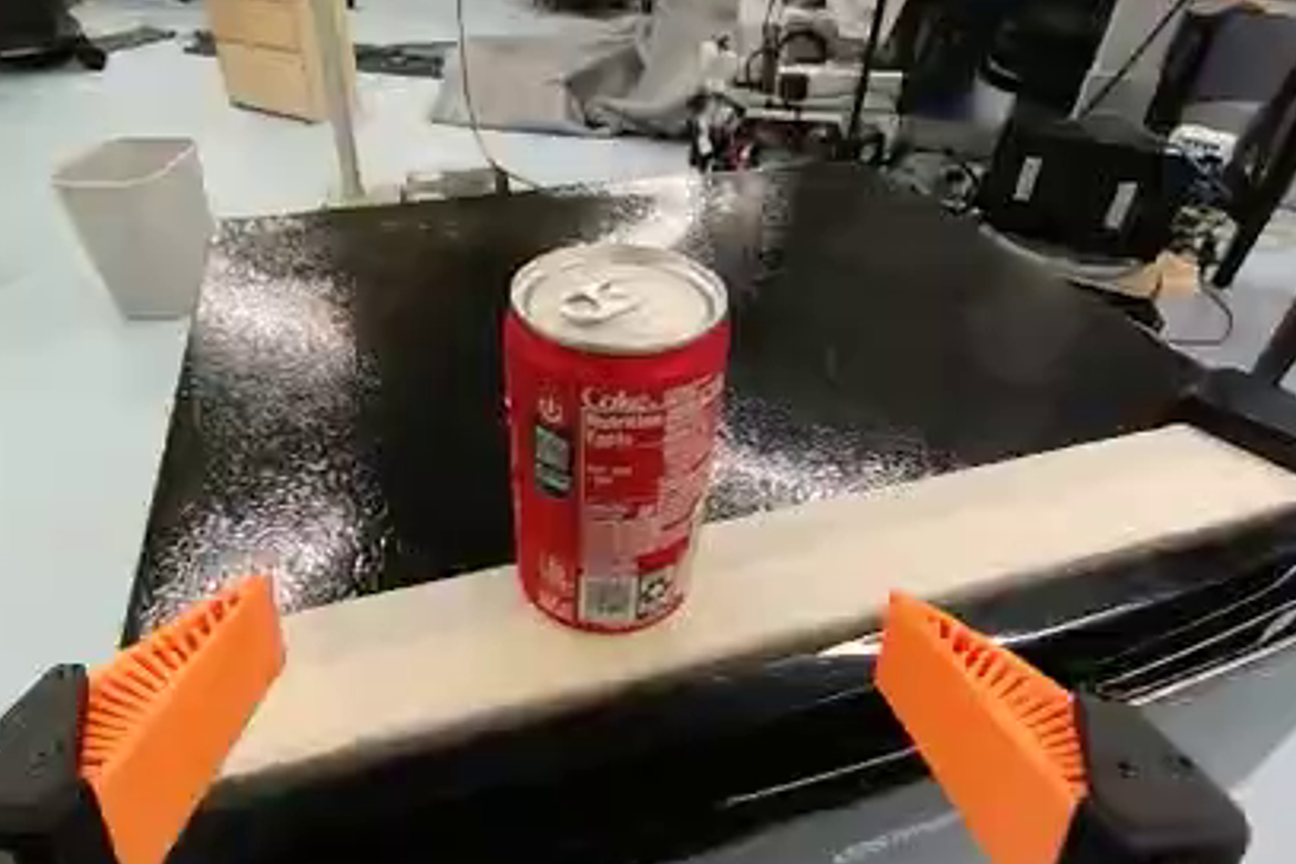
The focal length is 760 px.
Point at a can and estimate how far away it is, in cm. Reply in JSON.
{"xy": [617, 325], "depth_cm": 18.2}
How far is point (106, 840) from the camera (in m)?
0.115
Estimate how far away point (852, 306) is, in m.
0.407
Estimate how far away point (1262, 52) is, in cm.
233.4
